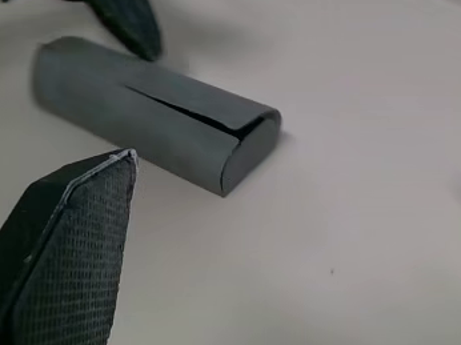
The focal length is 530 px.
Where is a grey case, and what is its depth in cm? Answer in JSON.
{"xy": [204, 133], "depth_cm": 27.3}
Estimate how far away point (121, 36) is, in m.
0.33
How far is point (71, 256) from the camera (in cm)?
6.9
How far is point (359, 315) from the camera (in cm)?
22.5
